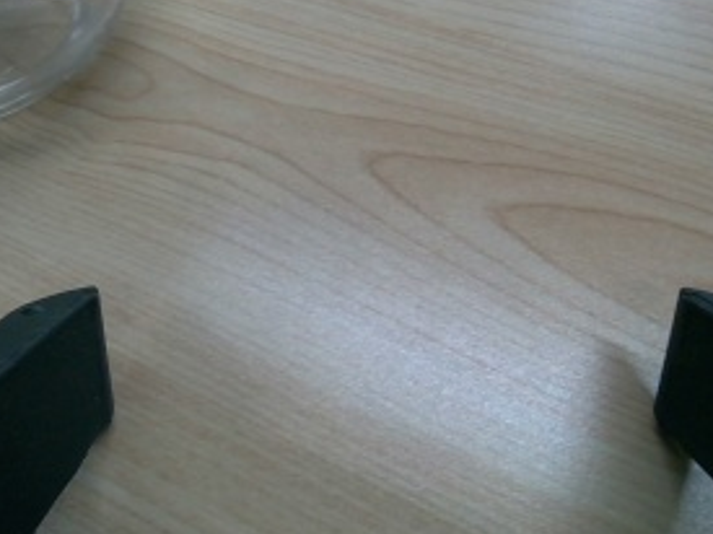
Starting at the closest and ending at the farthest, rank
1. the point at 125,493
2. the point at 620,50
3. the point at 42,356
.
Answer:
the point at 42,356
the point at 125,493
the point at 620,50

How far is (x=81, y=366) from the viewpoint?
74mm

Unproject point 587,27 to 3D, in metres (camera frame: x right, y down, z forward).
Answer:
(0.056, -0.059, 0.140)

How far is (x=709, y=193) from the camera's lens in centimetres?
12.0

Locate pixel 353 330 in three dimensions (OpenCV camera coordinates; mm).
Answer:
(-1, 12, 104)

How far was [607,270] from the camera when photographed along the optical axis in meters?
0.112

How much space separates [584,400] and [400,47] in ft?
0.291

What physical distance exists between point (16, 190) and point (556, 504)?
12.0 centimetres

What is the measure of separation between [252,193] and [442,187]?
3.9 cm

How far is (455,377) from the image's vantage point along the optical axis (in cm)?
10.1

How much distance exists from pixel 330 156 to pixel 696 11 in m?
0.100

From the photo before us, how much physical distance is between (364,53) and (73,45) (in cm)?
7.0

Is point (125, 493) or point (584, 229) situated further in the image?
point (584, 229)

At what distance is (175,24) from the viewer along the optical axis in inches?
5.43

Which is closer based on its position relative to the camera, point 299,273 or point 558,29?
point 299,273

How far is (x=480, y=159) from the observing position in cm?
12.2

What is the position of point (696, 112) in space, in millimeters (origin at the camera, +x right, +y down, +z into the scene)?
(76, -35, 129)

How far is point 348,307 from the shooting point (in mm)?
106

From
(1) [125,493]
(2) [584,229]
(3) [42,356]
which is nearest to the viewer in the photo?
(3) [42,356]

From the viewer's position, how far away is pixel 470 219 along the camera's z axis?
4.55 inches

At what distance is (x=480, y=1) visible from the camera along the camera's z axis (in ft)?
0.471

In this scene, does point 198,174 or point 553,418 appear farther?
point 198,174

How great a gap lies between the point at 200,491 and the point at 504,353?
0.058 metres
